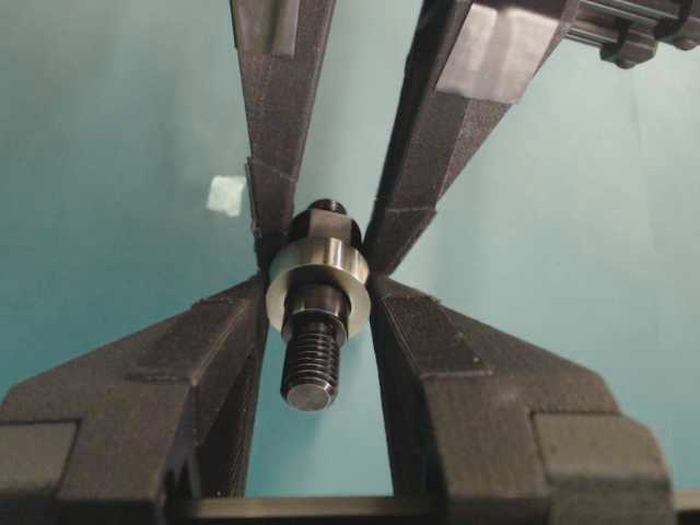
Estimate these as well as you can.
Estimate the camera's range to the smooth silvery washer at (354, 265). Answer in mm.
152 millimeters
Given the dark stepped shaft at (314, 354) and pixel (617, 177), return the one farther from the camera.
pixel (617, 177)
dist the dark stepped shaft at (314, 354) to the smooth silvery washer at (354, 265) (mm)?
26 millimeters
Camera-to-pixel (602, 422) range (mm)?
73 millimeters
depth of pixel (696, 267)
Answer in mm.
273 millimeters
Along the viewing direction, how far away is pixel (422, 212) (mm)?
127 millimeters
Farther one, pixel (614, 462) or pixel (123, 301)?
pixel (123, 301)
At what distance from the camera does pixel (649, 270) appear (mm)?
265 millimeters
